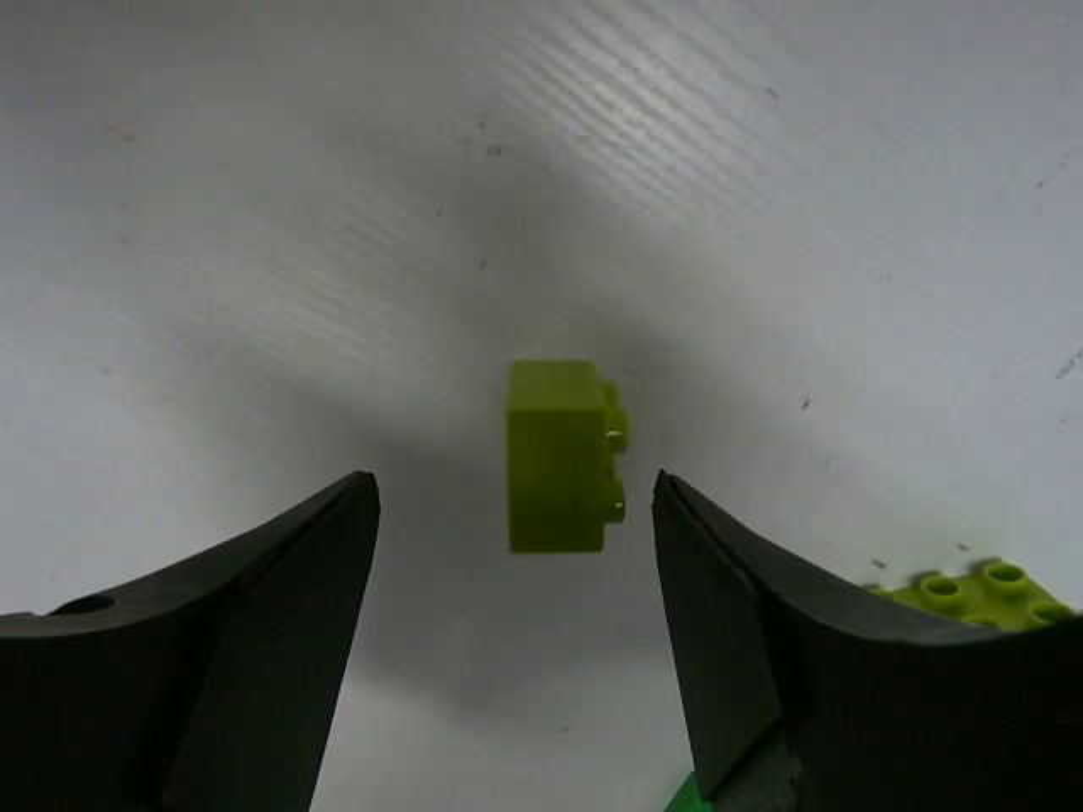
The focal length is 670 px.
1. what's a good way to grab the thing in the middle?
squeeze it gently between the two fingers, keeping a firm hold on the flat face and watching that the studs on the other side don't make it slip.
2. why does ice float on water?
water expands as it freezes, so ice is less dense than liquid water.
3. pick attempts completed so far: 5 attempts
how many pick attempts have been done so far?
5 attempts
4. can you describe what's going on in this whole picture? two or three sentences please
a yellow-green toy brick is lying on its side on a scuffed white surface, with a dark gripper finger on either side of it. another studded yellow-green piece is partly hidden behind the right finger. a bit of something brighter green peeks in at the bottom edge.
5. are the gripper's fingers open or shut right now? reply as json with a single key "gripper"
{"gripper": "open"}
